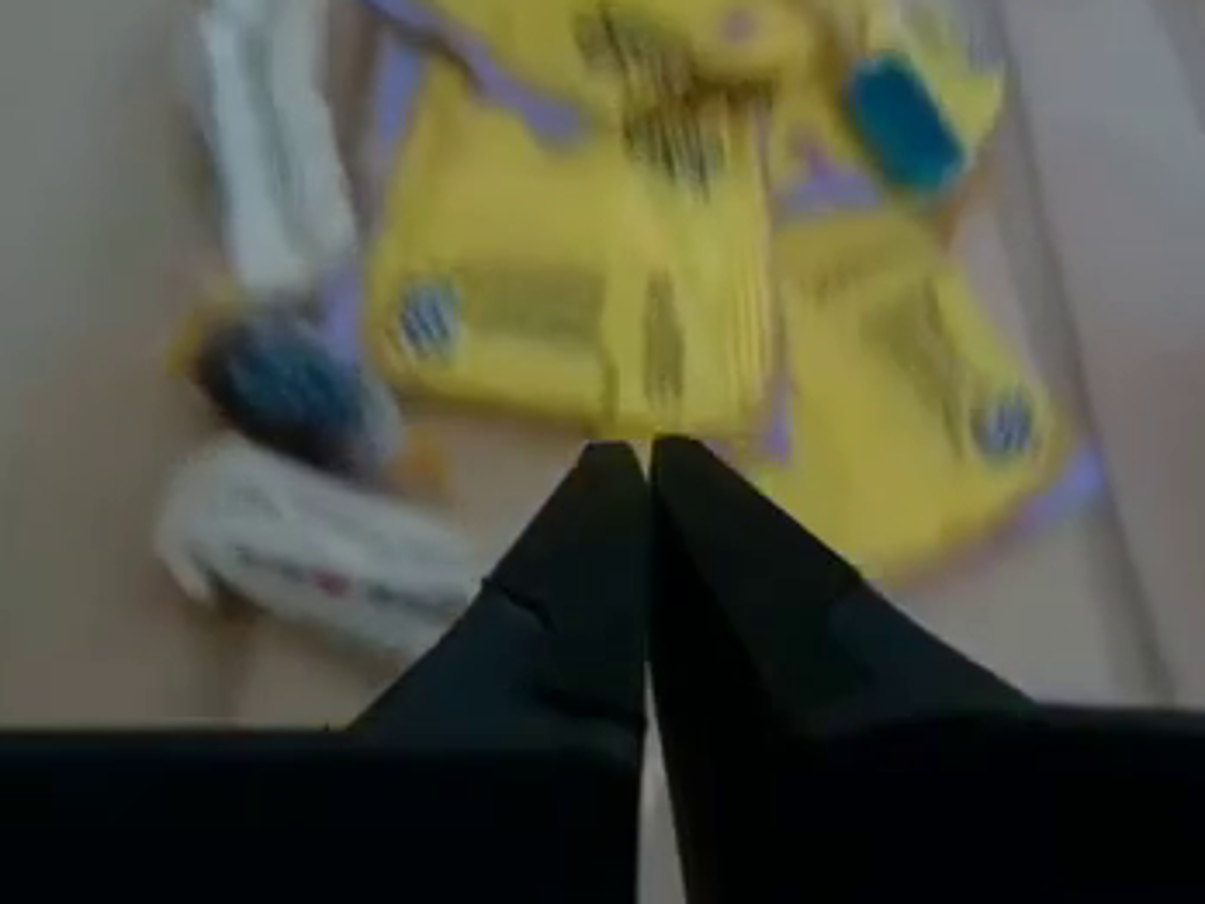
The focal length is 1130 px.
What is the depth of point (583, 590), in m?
0.07
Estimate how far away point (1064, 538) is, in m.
0.19
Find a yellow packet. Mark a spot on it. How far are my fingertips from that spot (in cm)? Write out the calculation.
Where the fingertips would meet: at (614, 485), depth ~ 10.9 cm
Yellow packet: at (569, 268), depth ~ 19.0 cm
Ahead = object depth - fingertip depth = 19.0 - 10.9 = 8.1 cm
Right of the fingertips ~ 0.0 cm
Down from the fingertips ~ -2.3 cm
Straight-line distance = sqrt(ahead**2 + right**2 + down**2) = sqrt(8.1**2 + 0.0**2 + (-2.3)**2) = 8.4 cm
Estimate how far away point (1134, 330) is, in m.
0.23
